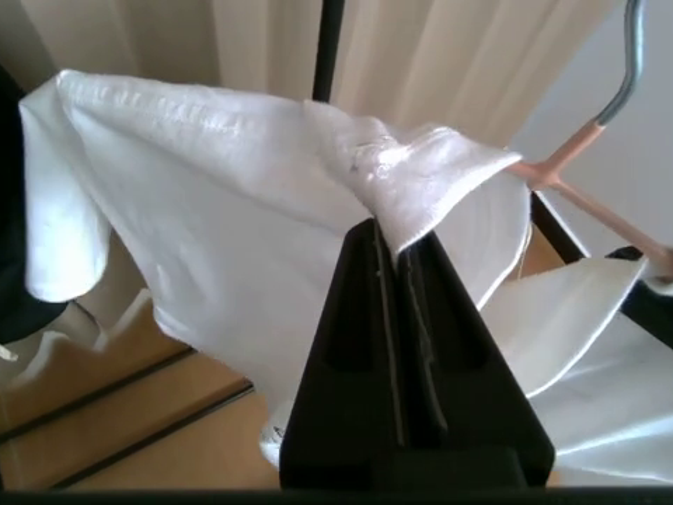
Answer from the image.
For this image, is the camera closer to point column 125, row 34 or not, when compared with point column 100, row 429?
Yep.
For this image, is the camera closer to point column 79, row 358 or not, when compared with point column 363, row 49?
Nope.
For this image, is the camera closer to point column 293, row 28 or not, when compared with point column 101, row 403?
Yep.
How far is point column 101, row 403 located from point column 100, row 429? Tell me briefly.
~6.4 cm
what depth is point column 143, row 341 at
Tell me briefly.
About 123.7 cm.
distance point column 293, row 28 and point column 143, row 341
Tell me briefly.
Around 92.0 cm, point to point.
